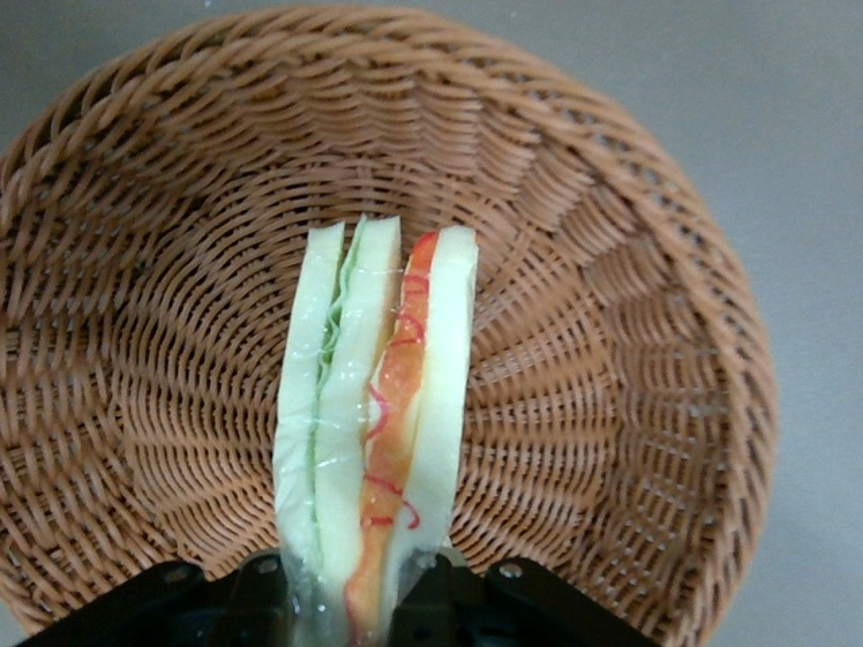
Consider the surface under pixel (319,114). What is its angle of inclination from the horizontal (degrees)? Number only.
59
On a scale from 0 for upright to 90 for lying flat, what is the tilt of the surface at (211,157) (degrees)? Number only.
30
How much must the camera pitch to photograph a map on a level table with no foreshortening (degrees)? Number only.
12
